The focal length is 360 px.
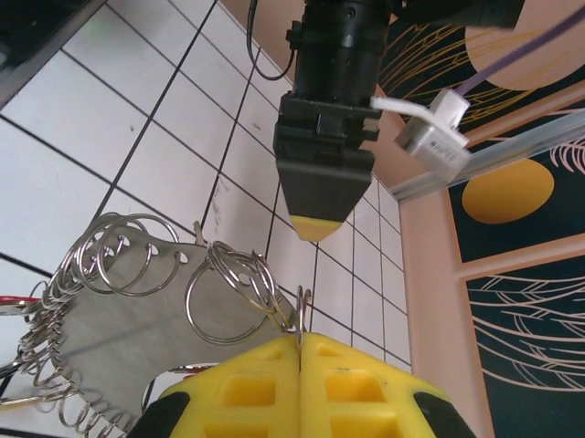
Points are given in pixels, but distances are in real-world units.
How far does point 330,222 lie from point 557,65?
0.70 meters

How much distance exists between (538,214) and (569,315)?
0.687ft

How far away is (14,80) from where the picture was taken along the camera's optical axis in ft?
0.97

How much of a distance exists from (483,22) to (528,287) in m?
0.61

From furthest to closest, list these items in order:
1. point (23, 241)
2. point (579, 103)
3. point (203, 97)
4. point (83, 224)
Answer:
point (579, 103) → point (203, 97) → point (83, 224) → point (23, 241)

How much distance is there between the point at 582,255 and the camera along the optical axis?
62.5 centimetres

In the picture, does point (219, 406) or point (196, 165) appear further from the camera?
point (196, 165)

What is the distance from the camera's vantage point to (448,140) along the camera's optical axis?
0.24 metres

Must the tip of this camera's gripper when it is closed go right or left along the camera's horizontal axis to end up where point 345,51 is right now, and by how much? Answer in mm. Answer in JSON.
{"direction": "right", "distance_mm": 29}

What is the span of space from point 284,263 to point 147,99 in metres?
0.26

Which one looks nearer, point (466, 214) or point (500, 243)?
point (500, 243)

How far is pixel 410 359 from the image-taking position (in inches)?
27.66

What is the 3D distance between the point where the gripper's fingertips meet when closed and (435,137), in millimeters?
193

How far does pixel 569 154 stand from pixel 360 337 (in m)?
0.58

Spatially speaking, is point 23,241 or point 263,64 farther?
point 263,64

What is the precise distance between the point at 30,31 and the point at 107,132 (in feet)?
0.33

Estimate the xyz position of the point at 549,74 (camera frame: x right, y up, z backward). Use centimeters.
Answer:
(48.7, 28.1, -67.5)

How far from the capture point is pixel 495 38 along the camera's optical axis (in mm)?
637

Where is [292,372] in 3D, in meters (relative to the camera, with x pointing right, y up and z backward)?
(0.000, -0.029, -0.071)

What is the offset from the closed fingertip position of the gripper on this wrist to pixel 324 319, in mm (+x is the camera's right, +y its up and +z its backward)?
(45, -105, -424)

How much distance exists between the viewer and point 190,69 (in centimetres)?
47.1

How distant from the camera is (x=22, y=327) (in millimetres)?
247

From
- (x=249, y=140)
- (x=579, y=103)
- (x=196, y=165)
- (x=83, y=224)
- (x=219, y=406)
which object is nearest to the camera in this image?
(x=219, y=406)

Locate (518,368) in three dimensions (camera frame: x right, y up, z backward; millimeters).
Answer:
(380, -244, -600)

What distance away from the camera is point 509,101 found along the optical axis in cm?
72.7

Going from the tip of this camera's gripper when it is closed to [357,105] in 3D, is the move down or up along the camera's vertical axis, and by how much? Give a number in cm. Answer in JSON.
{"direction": "up", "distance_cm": 10.8}

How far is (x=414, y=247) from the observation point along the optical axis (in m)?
0.87
